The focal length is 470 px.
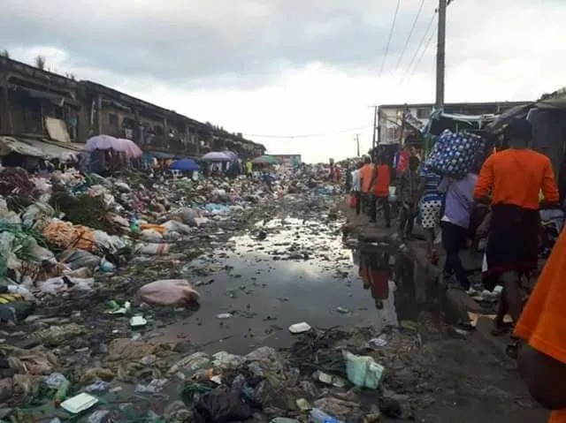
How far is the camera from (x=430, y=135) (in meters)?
9.48

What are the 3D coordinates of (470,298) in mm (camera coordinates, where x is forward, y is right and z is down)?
(5387, 2135, 989)

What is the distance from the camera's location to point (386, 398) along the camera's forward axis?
10.8 feet

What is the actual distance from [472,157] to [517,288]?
192 centimetres

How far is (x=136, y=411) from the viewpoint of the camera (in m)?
3.22

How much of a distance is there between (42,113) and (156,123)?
478 inches

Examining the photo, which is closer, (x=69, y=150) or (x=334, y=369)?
(x=334, y=369)

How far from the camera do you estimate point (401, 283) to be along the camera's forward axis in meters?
6.93

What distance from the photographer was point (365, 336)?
4.63 m

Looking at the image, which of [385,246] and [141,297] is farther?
[385,246]

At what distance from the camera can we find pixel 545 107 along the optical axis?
237 inches

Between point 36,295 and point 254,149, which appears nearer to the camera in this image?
point 36,295

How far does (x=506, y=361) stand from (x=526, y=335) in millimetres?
3148

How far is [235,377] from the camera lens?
350cm

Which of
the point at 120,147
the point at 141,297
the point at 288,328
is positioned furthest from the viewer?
the point at 120,147

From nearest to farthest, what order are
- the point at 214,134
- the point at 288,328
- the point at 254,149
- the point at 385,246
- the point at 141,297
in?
the point at 288,328, the point at 141,297, the point at 385,246, the point at 214,134, the point at 254,149

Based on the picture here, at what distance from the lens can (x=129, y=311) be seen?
5.55 metres

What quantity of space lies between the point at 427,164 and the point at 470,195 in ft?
2.09

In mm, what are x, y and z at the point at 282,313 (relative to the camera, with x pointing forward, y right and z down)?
(5516, -5, 1189)

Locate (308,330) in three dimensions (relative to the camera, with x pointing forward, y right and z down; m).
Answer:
(4.83, 0.26, 1.22)

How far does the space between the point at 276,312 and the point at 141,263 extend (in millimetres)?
3717

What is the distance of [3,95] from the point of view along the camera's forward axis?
1609 centimetres

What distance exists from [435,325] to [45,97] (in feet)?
55.8
